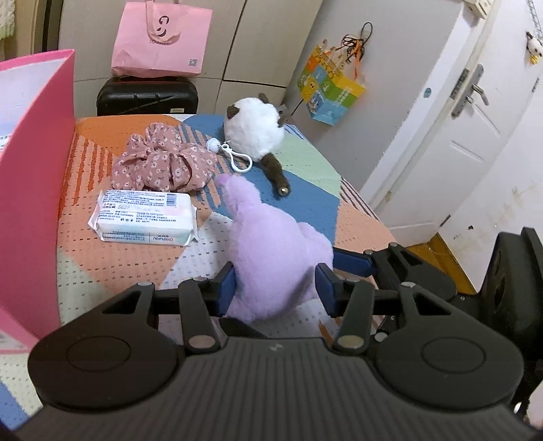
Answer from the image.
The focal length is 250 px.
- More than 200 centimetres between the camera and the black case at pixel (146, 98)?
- no
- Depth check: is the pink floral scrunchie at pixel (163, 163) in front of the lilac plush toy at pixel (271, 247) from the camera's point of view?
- no
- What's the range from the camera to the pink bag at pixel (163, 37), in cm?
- around 61.6 centimetres
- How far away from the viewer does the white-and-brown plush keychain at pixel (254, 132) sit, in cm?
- around 27.9 centimetres
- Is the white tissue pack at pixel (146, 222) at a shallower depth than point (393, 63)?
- yes
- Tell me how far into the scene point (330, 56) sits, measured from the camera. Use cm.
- around 76.0 centimetres
